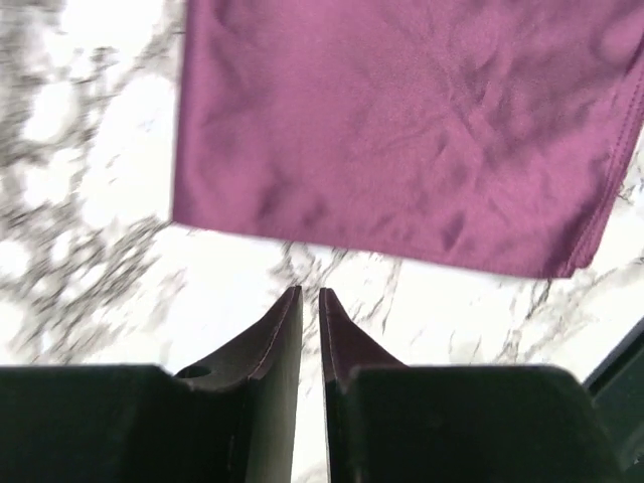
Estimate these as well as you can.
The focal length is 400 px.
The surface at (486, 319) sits 25.1 centimeters from the camera.
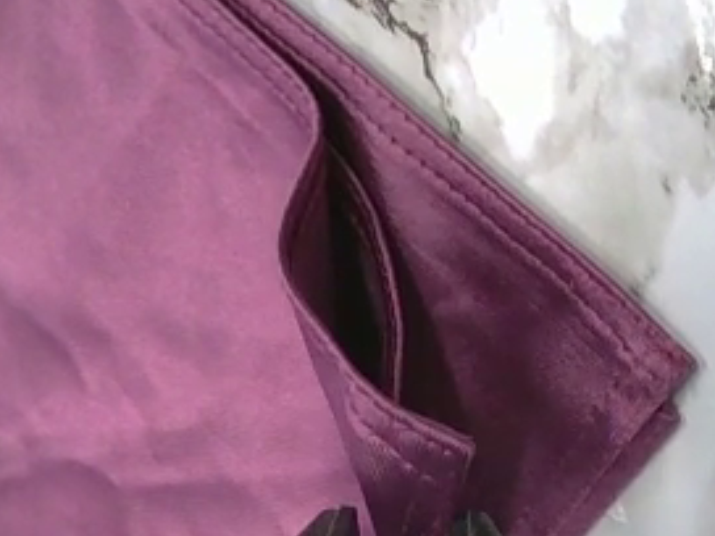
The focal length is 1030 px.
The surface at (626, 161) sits 15.8 centimeters from the camera.
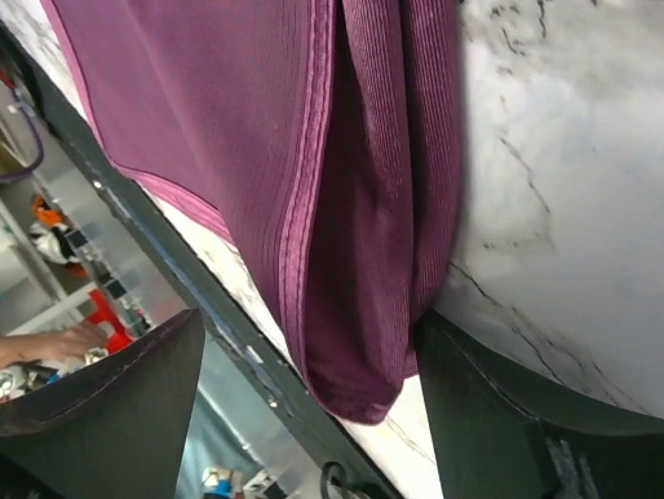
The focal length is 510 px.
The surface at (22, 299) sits 213.3 centimeters from the camera.
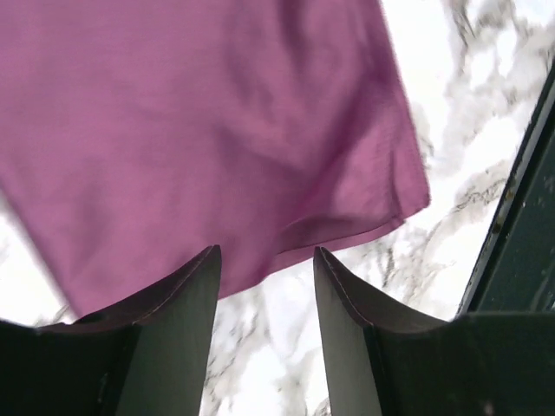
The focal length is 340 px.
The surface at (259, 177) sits 21.3 centimeters from the camera.
